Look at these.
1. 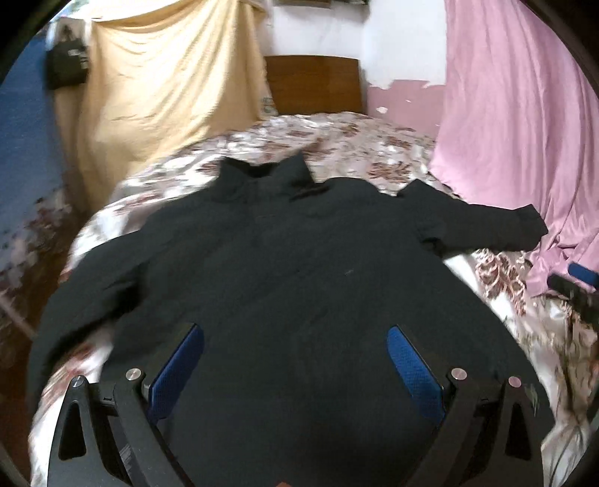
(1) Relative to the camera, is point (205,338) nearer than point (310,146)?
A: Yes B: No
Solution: A
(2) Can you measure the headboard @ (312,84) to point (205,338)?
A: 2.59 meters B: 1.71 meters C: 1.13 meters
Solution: B
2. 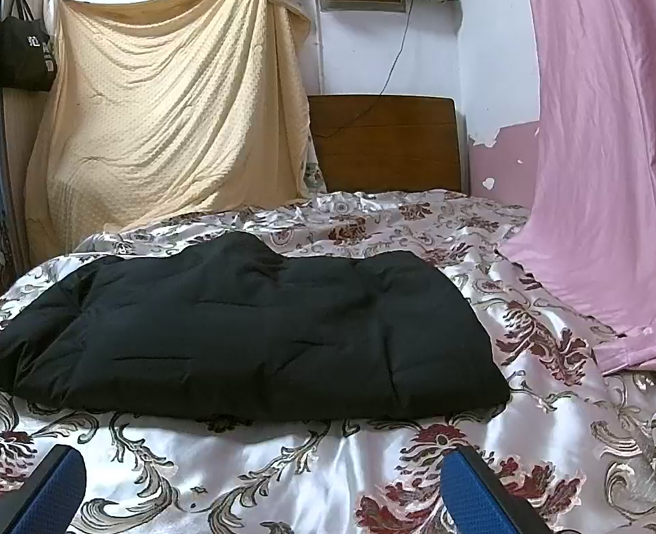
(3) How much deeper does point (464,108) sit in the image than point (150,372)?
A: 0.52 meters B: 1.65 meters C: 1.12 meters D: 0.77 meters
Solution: B
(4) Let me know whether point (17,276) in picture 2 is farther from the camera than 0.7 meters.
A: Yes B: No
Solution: A
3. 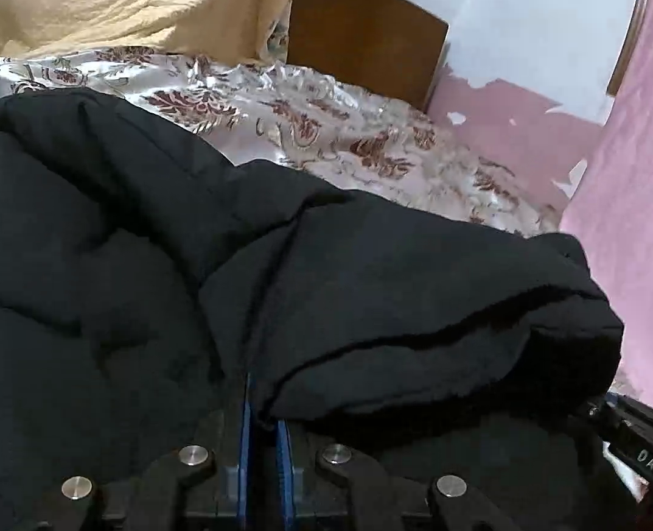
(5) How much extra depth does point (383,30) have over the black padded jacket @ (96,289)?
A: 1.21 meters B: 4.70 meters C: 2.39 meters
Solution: A
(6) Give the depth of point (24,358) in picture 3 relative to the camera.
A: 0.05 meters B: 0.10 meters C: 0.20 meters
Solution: B
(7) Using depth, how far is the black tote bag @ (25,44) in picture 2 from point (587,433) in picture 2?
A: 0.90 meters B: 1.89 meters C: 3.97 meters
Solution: B
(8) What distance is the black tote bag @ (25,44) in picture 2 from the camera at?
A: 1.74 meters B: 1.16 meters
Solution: B
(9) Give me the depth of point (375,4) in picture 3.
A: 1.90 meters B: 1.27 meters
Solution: B
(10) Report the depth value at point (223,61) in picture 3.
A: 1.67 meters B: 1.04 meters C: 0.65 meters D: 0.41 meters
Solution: B
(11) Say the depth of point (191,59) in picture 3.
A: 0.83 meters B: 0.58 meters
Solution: A
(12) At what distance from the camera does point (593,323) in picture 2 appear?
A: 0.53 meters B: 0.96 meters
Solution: A
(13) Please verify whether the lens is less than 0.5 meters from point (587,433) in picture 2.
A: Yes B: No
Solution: A
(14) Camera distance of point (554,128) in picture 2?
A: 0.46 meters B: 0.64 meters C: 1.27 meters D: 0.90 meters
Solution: D
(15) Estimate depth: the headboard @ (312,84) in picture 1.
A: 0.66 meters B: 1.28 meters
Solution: B
